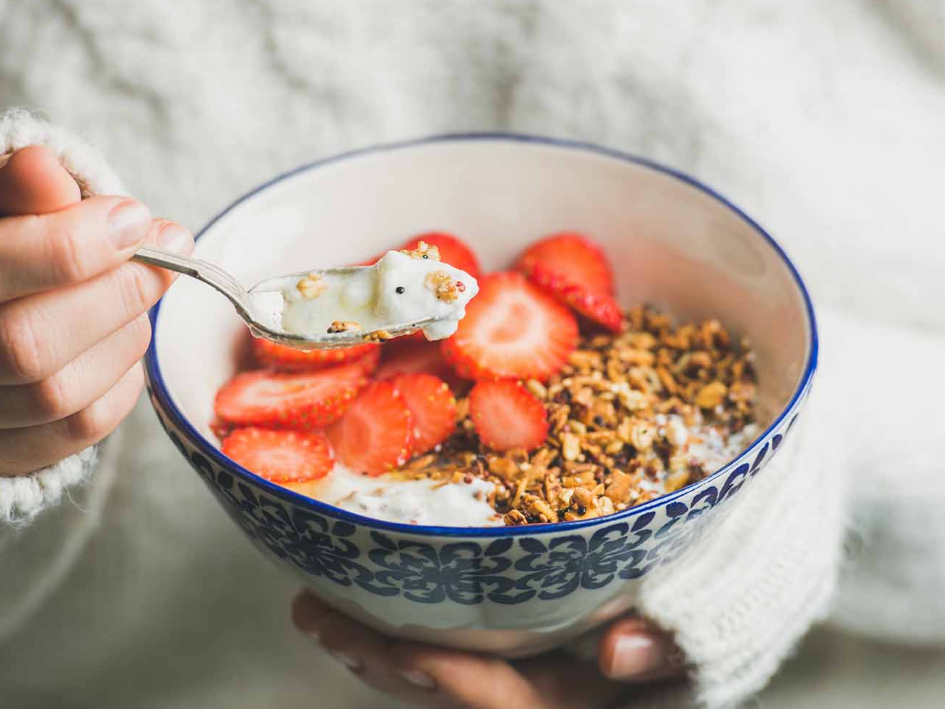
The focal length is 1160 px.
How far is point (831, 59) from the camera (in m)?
0.397
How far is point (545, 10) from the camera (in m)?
0.382
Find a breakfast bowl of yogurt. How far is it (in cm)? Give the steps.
Pixel: (497, 391)
Endpoints: (156, 414), (815, 347)
Apparent span = sqrt((815 - 156)^2 + (414 - 347)^2) = 662 px
Real span: about 17.2 cm
Distance from the camera = focal length * real span / apparent span = 1160 * 17.2 / 662 = 30.1 cm
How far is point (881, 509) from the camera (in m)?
0.380
